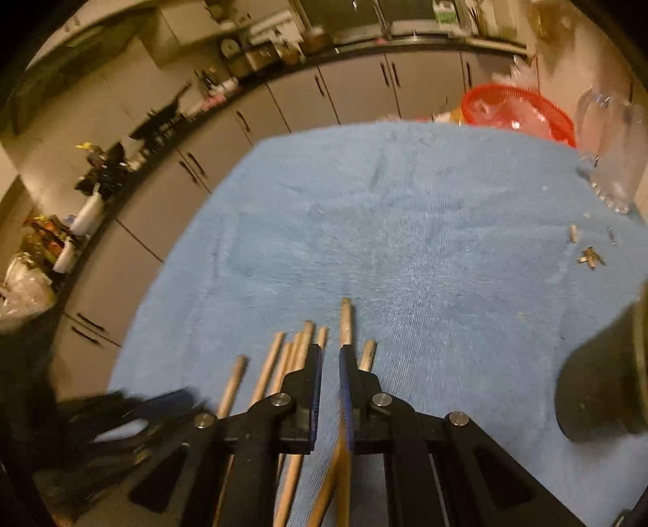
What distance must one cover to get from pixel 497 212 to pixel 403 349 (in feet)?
0.521

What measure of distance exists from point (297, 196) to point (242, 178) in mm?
149

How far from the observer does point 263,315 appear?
208 millimetres

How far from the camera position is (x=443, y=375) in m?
0.140

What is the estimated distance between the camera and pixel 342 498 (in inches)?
4.44

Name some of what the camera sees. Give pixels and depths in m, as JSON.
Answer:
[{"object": "chopstick", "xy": [346, 320], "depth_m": 0.177}]

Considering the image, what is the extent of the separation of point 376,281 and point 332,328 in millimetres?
50

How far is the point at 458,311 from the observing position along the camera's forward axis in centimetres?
15.8

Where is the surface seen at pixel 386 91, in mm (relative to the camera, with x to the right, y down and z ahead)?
(300, -997, 960)

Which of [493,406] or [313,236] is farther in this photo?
[313,236]

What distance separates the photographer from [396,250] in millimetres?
202

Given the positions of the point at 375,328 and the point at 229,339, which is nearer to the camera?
the point at 375,328

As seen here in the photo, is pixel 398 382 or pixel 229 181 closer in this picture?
pixel 398 382

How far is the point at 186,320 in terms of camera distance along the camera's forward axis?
0.236m

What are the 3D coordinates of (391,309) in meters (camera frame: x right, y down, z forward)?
(0.046, 0.017, 0.176)

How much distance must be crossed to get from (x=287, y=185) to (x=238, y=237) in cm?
9.5

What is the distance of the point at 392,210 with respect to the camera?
0.227 meters

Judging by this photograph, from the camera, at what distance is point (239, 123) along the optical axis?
1038mm
